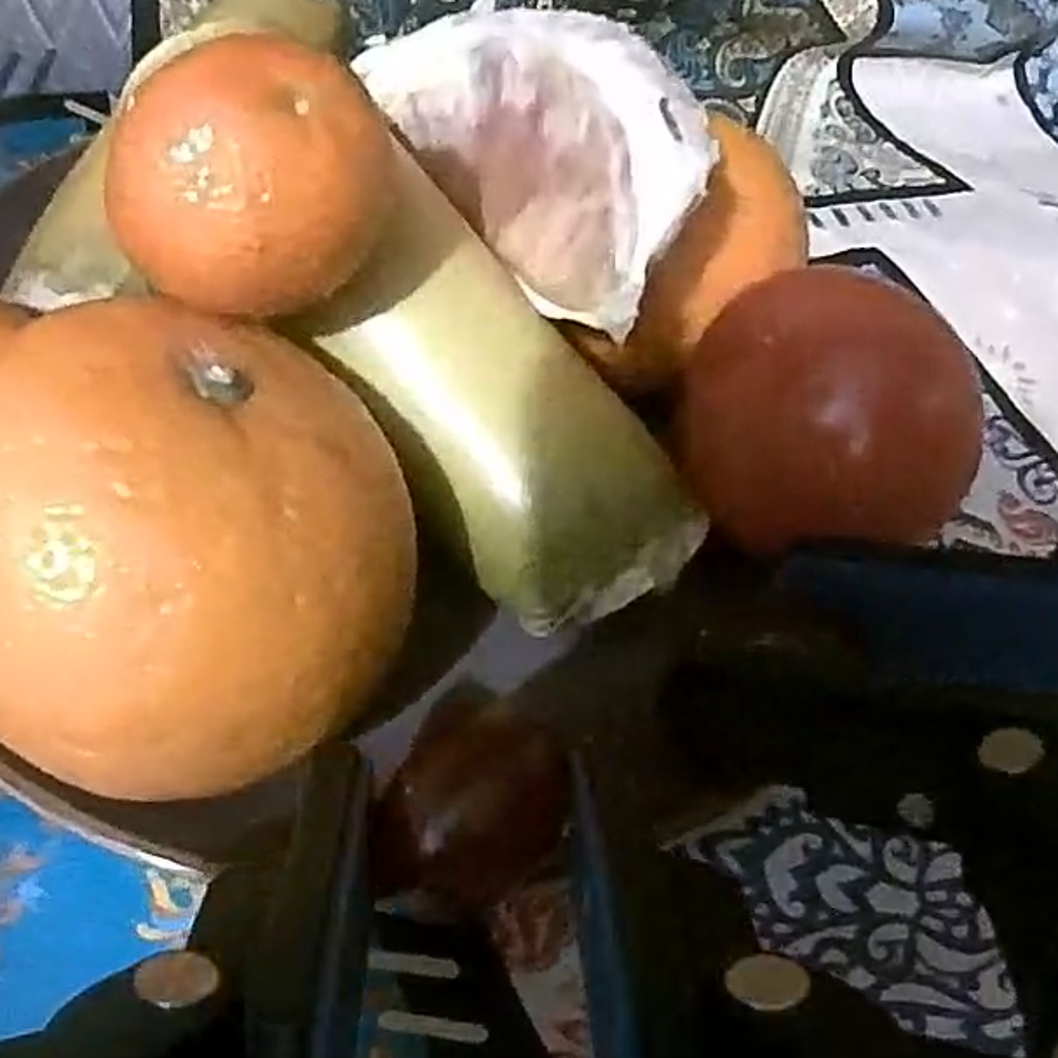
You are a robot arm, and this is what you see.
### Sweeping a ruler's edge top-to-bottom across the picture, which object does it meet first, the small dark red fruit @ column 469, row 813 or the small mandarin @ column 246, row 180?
the small mandarin

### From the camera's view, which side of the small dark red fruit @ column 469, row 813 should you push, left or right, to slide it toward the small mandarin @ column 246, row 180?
right

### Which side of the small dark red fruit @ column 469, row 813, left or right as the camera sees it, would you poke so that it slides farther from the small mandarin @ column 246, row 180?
left

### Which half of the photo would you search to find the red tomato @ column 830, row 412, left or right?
right

